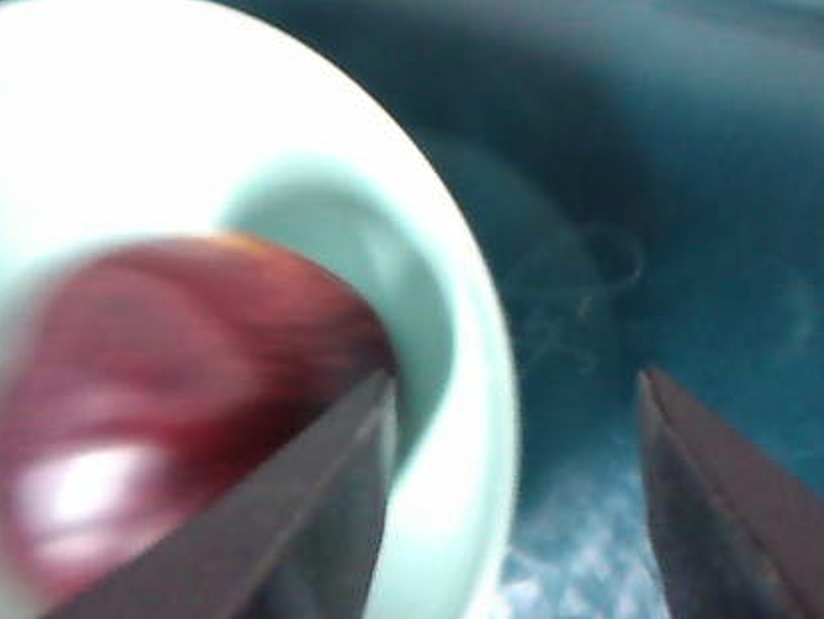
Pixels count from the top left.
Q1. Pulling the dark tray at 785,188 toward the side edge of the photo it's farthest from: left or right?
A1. left

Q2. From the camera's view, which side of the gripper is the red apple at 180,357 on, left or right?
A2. left

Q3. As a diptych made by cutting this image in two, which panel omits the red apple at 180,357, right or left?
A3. right

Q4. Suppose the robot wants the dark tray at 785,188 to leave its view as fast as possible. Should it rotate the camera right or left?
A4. left

